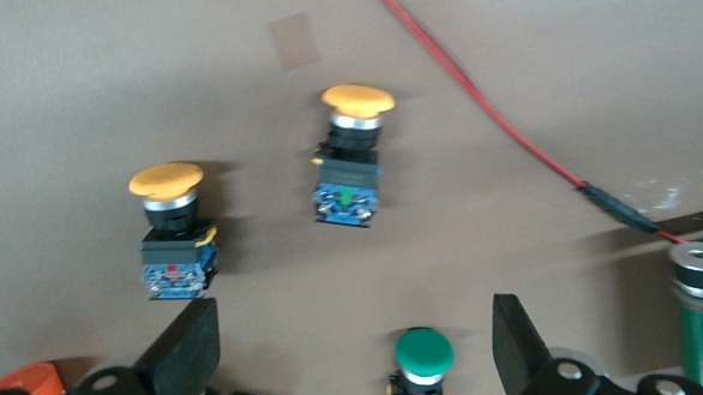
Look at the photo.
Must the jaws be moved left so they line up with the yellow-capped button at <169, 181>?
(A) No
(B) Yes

B

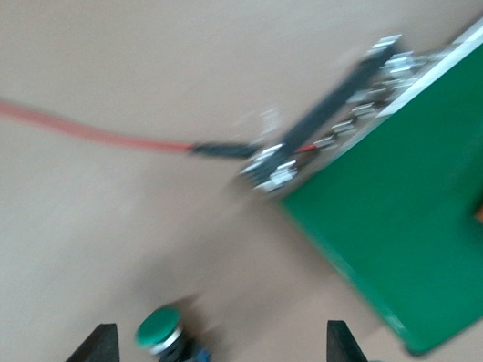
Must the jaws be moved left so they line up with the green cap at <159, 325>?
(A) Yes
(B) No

A

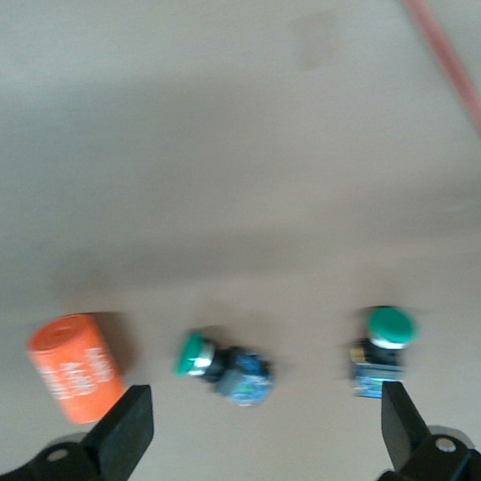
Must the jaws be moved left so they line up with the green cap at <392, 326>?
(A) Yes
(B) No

B

